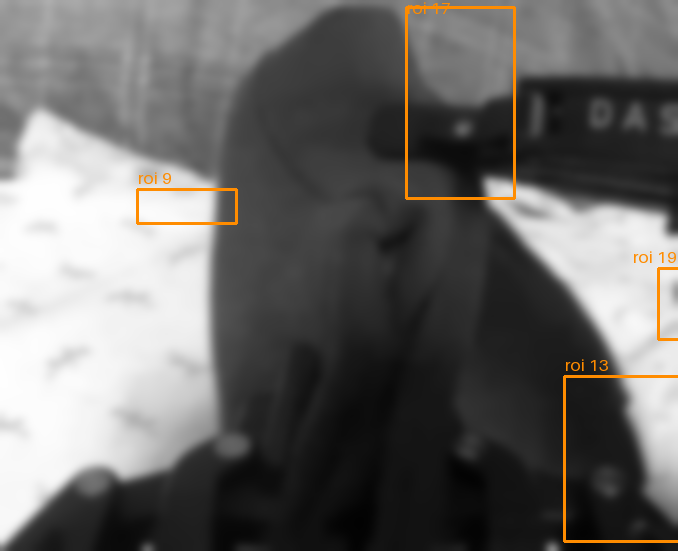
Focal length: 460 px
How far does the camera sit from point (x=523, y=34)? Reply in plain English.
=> Estimated at 366 mm.
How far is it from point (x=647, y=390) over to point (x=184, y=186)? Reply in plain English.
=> Somewhere around 381 mm.
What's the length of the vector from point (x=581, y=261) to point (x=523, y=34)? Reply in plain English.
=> Close to 224 mm.
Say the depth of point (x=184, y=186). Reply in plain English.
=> Estimated at 322 mm.
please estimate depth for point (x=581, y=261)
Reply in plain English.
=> Its depth is about 397 mm.
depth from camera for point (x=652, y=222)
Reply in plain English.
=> Somewhere near 488 mm.
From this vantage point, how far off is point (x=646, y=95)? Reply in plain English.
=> Point (x=646, y=95) sits about 73 mm away.
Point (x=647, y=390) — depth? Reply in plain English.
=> Approximately 285 mm.
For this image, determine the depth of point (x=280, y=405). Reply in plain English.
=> I'd say 95 mm.
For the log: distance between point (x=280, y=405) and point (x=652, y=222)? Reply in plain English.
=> Estimated: 577 mm.
